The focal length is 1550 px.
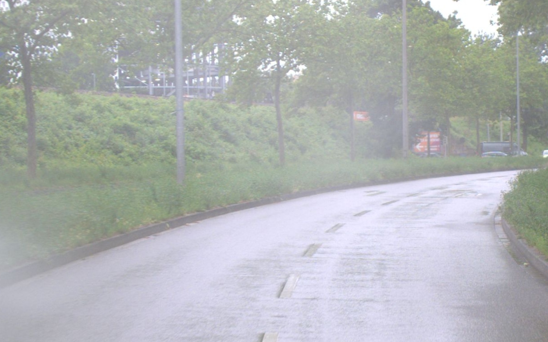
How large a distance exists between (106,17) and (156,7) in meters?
3.25

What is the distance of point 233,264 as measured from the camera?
64.1ft

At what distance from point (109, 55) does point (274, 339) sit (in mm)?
52412

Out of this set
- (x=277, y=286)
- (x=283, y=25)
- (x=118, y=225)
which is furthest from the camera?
(x=283, y=25)

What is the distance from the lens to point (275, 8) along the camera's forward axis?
67302 mm

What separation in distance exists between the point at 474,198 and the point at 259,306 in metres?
27.8

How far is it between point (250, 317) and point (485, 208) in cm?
2865

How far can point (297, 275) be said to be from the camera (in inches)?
719

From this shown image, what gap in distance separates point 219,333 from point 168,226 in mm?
14103

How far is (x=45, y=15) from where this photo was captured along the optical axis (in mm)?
47297

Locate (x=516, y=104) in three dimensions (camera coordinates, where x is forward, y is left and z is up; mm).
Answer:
(41895, -6587, 1804)

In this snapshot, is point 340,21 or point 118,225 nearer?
point 118,225

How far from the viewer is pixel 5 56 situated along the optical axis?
180 ft

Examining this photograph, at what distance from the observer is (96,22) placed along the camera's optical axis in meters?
54.9

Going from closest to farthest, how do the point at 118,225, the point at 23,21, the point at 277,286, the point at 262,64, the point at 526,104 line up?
the point at 277,286 → the point at 118,225 → the point at 526,104 → the point at 23,21 → the point at 262,64

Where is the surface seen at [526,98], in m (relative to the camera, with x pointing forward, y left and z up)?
(41.82, -6.84, 1.94)

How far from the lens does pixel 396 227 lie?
42.2 meters

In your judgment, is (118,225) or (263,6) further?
(263,6)

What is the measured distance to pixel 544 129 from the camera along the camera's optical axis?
4173 centimetres

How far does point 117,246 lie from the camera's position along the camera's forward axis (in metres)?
22.5

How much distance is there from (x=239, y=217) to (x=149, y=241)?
7.37 metres

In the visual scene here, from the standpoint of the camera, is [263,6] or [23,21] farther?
[263,6]

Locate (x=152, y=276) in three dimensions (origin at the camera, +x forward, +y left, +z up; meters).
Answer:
(17.85, 1.40, -1.21)
